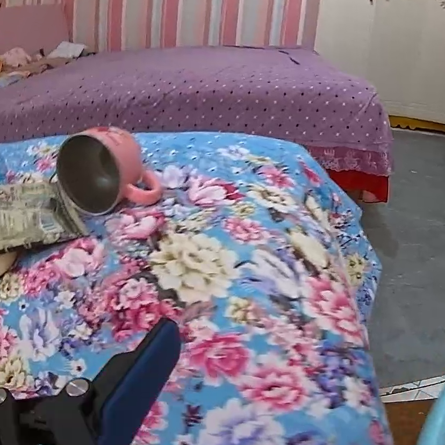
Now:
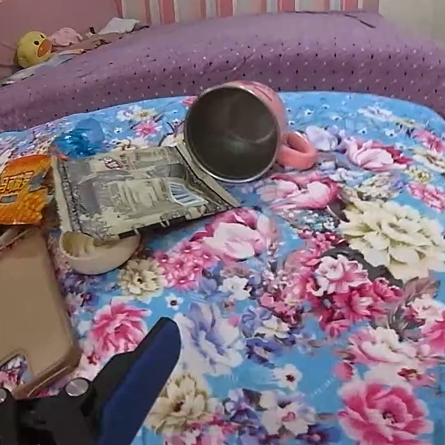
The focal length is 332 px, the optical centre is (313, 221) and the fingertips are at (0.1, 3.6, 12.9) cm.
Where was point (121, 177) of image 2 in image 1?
[5, 206]
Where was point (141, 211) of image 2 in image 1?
[13, 234]
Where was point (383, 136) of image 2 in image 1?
[228, 174]
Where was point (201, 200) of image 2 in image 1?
[59, 228]
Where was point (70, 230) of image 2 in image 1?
out of view
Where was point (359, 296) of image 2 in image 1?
[145, 312]
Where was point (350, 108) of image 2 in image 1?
[211, 147]
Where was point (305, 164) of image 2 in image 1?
[149, 200]
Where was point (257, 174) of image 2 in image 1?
[108, 209]
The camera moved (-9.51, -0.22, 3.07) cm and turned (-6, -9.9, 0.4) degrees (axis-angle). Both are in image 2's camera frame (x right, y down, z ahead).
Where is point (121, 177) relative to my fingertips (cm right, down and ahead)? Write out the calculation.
Same point in image 1: (5, 206)
Lens distortion: too large to triangulate
Depth ≈ 20.1 cm
Right of the camera ≈ -13.3 cm
Down from the camera ≈ -3.1 cm
Offset = (right, down, depth) − fingertips = (-13.3, -3.1, 20.1) − (0.1, 3.6, 12.9) = (-13.4, -6.7, 7.2) cm
If I closed now, would that point be between the fingertips? no
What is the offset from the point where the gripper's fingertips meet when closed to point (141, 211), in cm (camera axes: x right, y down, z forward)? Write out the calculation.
Same point in image 1: (13, 234)
Lens distortion: too large to triangulate
Depth ≈ 18.9 cm
Right of the camera ≈ -10.8 cm
Down from the camera ≈ -0.6 cm
Offset = (right, down, depth) − fingertips = (-10.8, -0.6, 18.9) − (0.1, 3.6, 12.9) = (-10.9, -4.2, 6.0) cm
If I closed now, would that point be between the fingertips? no
